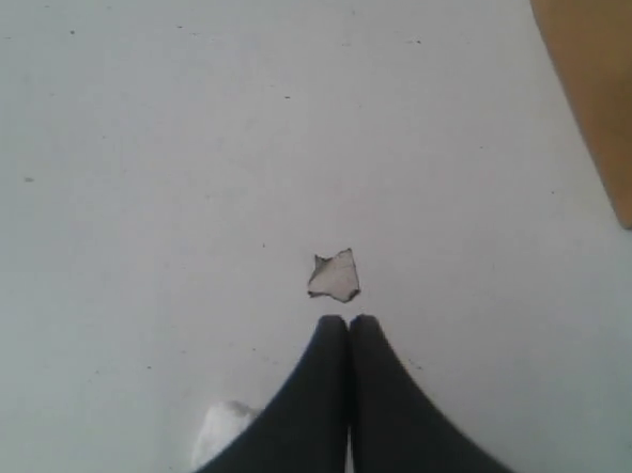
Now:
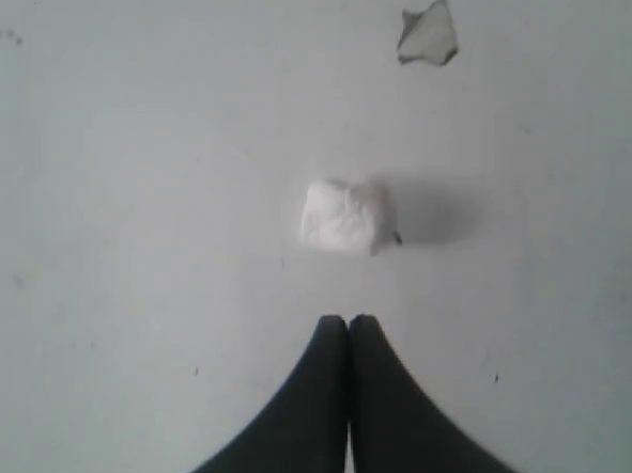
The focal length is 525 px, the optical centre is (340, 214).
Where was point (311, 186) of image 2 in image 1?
[210, 410]
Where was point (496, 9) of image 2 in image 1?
[391, 262]
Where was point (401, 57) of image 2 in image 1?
[310, 292]
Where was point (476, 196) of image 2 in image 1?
hidden
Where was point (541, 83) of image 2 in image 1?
[427, 328]
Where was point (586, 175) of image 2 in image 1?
[467, 416]
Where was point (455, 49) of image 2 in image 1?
[357, 290]
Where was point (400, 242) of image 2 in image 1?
out of view
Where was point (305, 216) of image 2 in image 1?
[199, 440]
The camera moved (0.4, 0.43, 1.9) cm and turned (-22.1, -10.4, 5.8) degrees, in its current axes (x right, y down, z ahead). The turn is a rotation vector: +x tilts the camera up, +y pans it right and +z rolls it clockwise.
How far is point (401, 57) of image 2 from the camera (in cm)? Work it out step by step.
In image 1: (310, 292)
Lens distortion: small
Corrected for the turn = (310, 292) rotated by (22.1, 10.4, -5.8) degrees = (405, 84)
Parallax in y = 84 - 57 = 27 px
Pixels from centre = 84 - 214 = -130 px
Depth = (focal length * move down - pixels from centre * move ahead) / parallax = (525 * 0.43 - (-130) * 1.9) / 27 = (225.75 - (-247)) / 27 = 472.75 / 27 = 17.5 cm
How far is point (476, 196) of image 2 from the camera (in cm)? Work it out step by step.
In image 1: hidden, so can't triangulate
Estimated depth: about 18.6 cm
